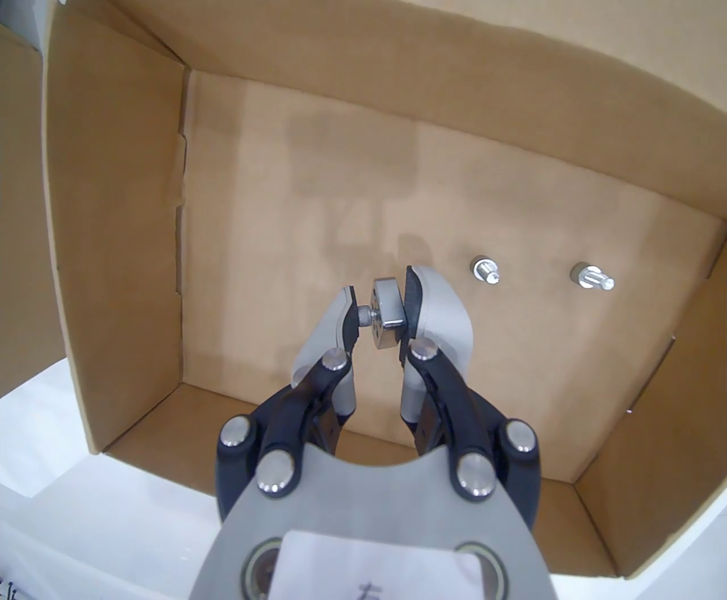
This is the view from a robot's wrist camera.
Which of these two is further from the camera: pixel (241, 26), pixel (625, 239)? Looks like pixel (625, 239).
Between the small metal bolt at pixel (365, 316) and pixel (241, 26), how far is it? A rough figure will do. About 12 centimetres, straight-line.
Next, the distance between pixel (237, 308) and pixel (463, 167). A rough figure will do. It comes to 15 centimetres.
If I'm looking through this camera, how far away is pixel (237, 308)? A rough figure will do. It's roughly 17 centimetres from the lens.
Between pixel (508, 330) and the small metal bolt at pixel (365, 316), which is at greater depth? Pixel (508, 330), it's more distant.
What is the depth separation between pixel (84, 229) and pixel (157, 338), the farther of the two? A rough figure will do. Pixel (157, 338) is 5 centimetres farther back.
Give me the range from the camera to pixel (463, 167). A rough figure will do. Depth: 14 centimetres.
